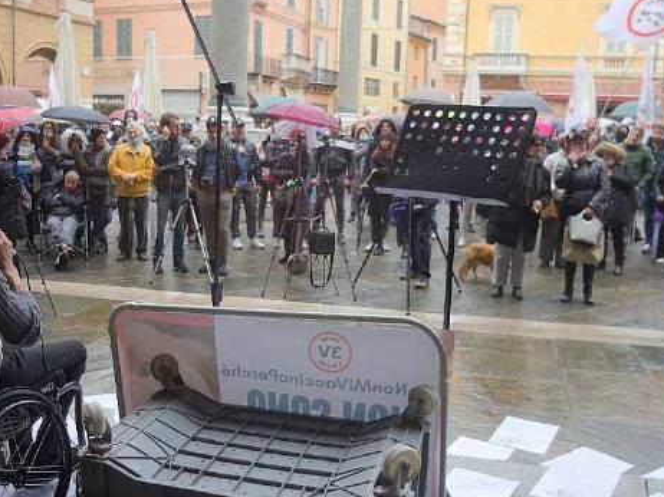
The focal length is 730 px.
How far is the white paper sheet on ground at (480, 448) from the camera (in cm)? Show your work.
Opposite edges: (449, 445), (512, 453)
Physical size ≈ 32.1 cm
Size in pixels = √((512 - 449)² + (453 - 445)²) = 64 px
Distance from the camera = focal length × physical size / size in pixels = 730 × 32.1 / 64 = 366.1 cm
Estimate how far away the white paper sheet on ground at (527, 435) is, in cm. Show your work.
Opposite edges: (495, 428), (553, 440)
Physical size ≈ 31.1 cm
Size in pixels = √((553 - 495)² + (440 - 428)²) = 59 px
Distance from the camera = focal length × physical size / size in pixels = 730 × 31.1 / 59 = 384.8 cm
